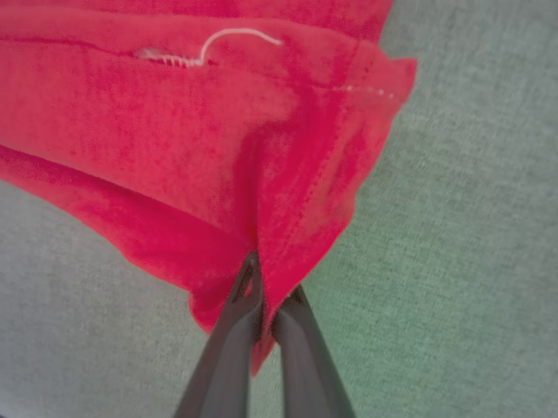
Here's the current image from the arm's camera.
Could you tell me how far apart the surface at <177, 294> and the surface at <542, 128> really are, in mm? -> Approximately 141 millimeters.
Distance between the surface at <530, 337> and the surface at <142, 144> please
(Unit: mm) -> Approximately 156 millimeters.
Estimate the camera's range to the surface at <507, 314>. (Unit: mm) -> Approximately 105 millimeters.
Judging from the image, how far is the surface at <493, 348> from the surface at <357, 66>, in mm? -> Approximately 111 millimeters.
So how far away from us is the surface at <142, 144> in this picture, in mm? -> Approximately 99 millimeters.
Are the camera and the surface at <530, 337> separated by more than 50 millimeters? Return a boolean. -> True
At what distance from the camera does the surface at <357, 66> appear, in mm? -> Approximately 87 millimeters.
